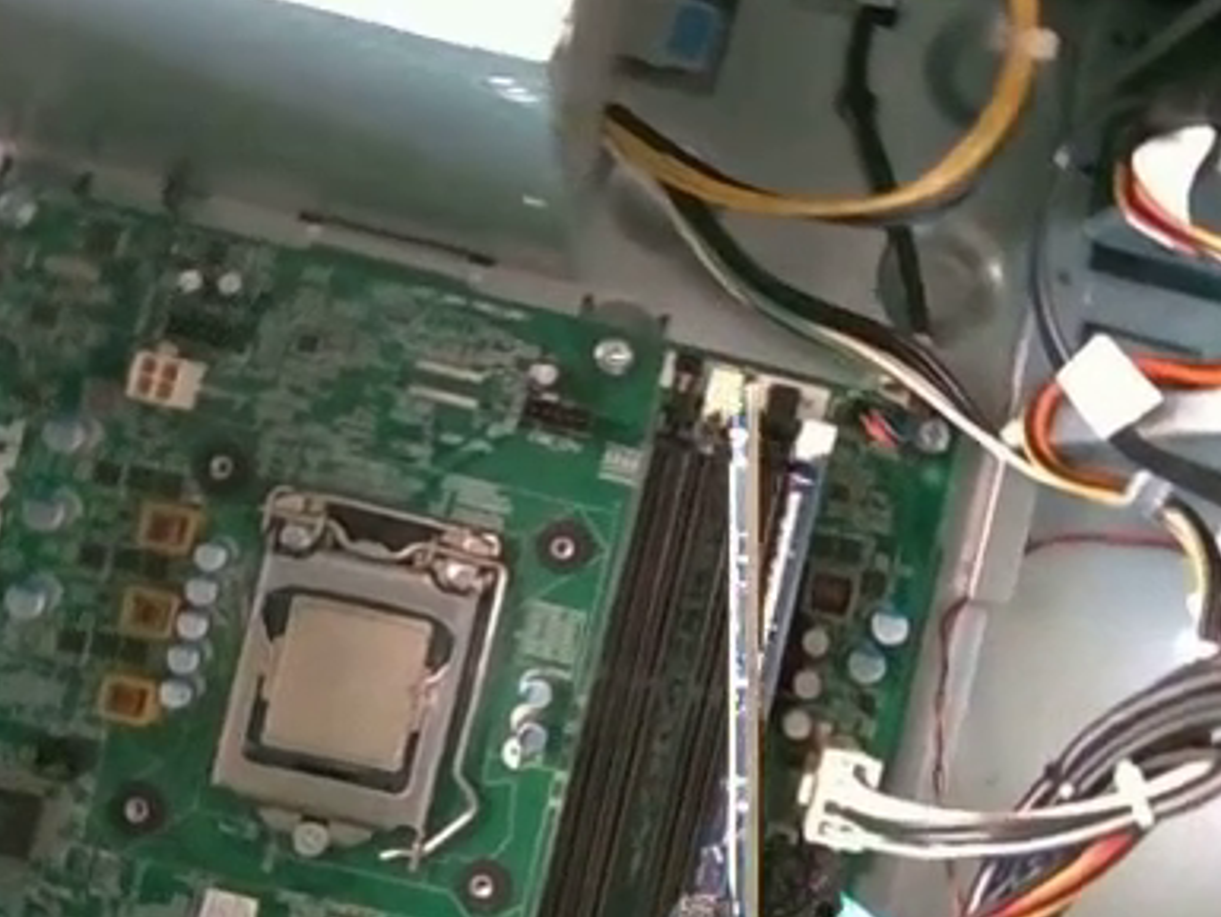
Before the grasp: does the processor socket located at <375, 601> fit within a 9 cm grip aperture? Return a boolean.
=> True
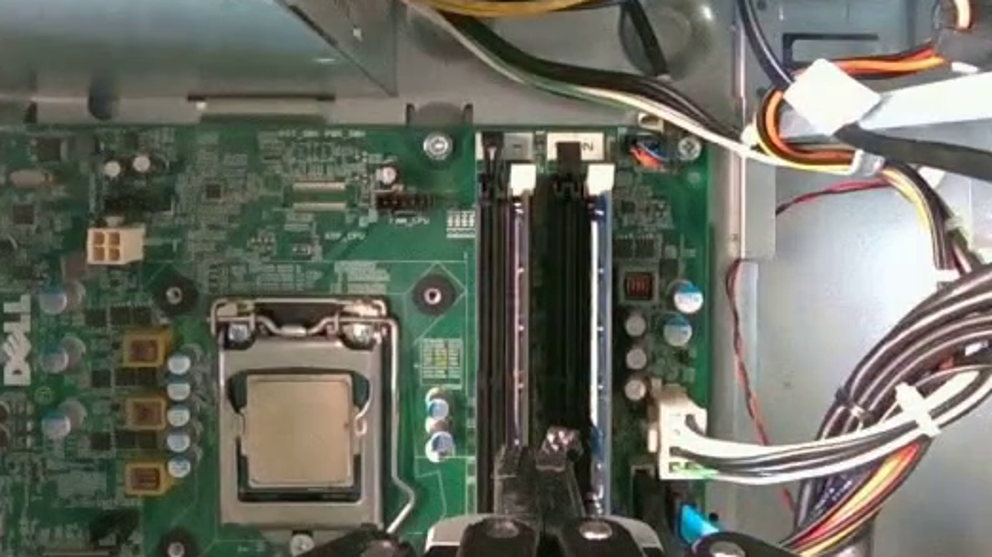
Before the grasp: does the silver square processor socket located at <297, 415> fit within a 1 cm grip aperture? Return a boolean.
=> False
